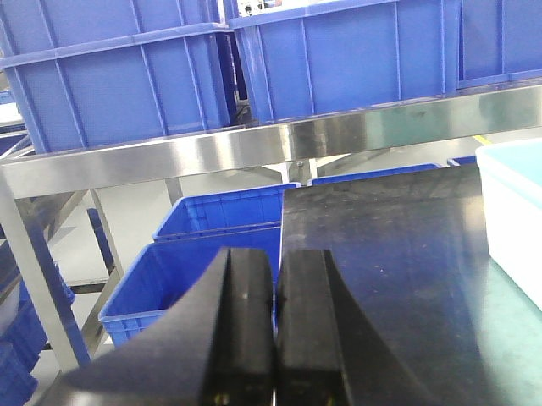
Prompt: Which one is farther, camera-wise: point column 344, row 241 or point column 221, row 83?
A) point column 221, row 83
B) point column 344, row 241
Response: A

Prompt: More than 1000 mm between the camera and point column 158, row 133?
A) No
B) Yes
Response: A

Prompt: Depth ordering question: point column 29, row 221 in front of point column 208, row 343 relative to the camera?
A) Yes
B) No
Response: B

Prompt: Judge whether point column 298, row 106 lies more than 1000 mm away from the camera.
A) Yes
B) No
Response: B

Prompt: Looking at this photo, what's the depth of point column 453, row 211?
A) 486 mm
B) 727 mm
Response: A

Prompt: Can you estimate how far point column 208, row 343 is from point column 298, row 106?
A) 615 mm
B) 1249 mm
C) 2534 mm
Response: A

